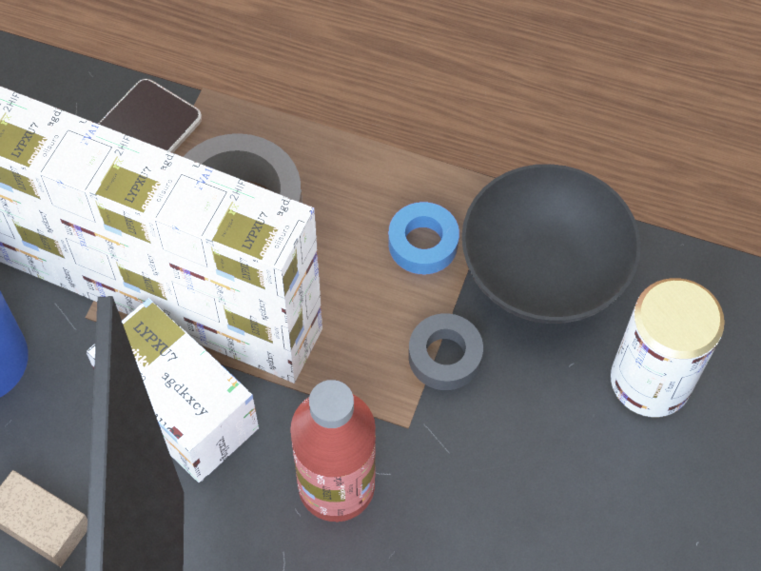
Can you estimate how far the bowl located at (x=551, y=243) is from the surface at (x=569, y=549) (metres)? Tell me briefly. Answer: ~0.265 m
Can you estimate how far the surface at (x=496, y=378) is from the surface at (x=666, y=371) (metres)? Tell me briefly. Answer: ~0.154 m
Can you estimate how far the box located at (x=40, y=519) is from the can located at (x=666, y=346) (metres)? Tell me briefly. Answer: ~0.482 m
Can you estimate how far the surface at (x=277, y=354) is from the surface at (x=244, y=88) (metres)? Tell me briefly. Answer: ~1.156 m
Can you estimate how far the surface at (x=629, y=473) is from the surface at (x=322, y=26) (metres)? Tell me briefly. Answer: ~1.303 m
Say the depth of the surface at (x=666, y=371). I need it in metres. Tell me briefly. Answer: Maybe 1.037 m.
